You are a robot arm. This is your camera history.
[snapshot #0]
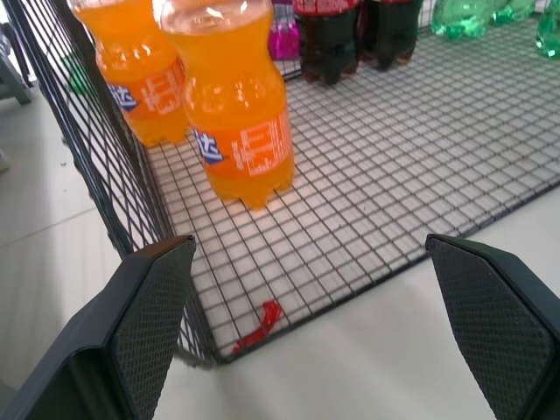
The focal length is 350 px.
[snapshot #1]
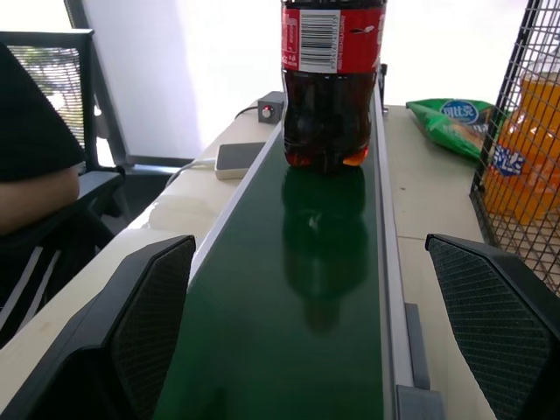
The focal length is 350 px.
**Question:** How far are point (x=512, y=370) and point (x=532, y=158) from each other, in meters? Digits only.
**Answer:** 0.272

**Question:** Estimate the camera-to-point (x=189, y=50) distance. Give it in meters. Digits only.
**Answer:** 0.897

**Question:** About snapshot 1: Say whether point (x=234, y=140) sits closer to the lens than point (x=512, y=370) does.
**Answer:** No

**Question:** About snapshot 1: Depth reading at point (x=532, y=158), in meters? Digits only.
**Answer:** 0.274

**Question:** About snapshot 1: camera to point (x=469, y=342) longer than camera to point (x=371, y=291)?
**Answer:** No

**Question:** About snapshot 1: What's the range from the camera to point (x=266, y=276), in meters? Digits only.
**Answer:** 0.153

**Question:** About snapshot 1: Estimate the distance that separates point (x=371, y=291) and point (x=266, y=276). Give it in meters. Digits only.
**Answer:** 0.045

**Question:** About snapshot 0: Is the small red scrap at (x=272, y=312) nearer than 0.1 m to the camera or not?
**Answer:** No

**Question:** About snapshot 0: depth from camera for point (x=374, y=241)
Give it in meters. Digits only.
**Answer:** 0.213

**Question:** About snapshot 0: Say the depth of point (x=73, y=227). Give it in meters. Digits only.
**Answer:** 0.260

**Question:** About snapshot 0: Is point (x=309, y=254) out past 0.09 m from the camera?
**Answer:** Yes

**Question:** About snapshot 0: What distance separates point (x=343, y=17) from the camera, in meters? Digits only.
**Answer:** 0.306

